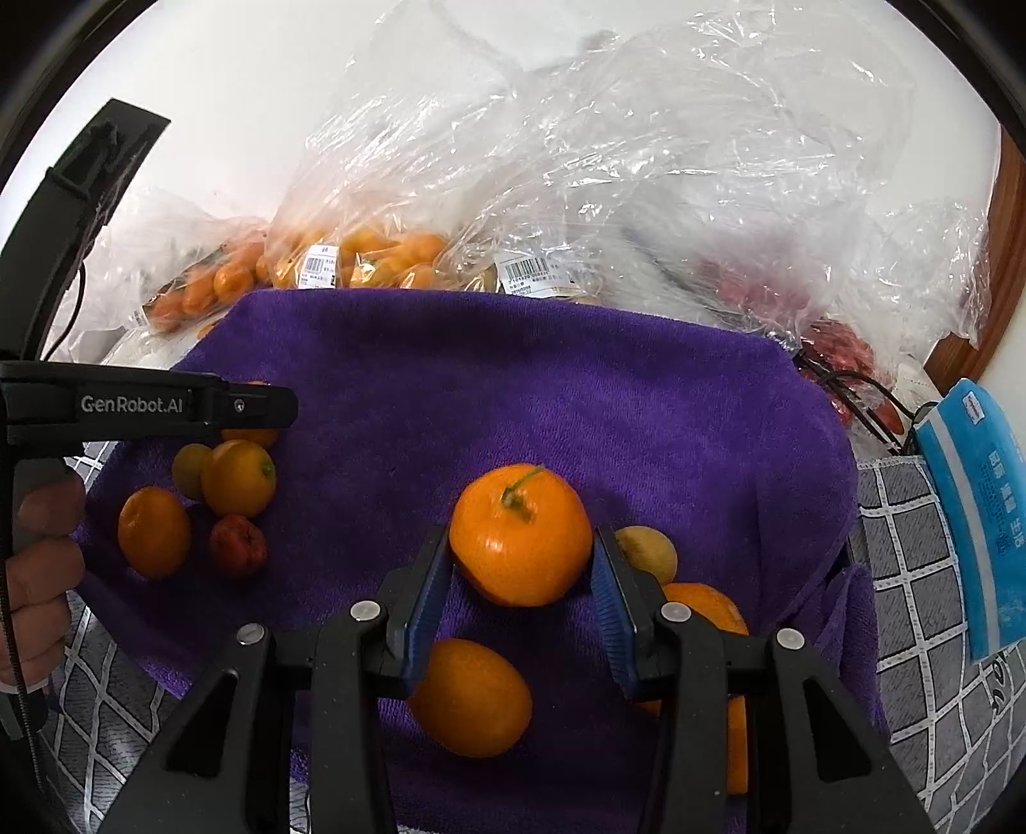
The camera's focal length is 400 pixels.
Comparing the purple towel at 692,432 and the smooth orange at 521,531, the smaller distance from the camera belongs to the smooth orange.
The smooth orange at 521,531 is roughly 1.5 inches across.
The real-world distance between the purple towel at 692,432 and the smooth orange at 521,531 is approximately 4.4 inches.
